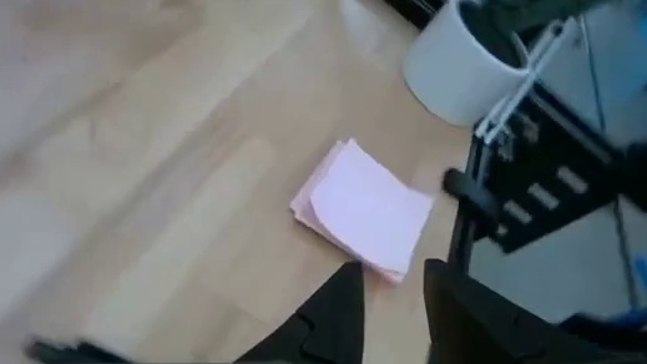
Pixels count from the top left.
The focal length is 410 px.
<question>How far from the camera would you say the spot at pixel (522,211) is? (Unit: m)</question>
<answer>~0.540 meters</answer>
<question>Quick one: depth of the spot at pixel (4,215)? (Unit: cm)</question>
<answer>~17.9 centimeters</answer>
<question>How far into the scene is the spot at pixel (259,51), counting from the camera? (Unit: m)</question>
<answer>~0.308 meters</answer>
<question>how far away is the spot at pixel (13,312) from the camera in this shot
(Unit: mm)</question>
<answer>~162 millimeters</answer>
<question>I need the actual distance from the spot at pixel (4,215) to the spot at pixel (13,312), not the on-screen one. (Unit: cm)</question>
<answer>~4.3 centimeters</answer>
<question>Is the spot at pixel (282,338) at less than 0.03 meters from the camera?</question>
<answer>nope</answer>
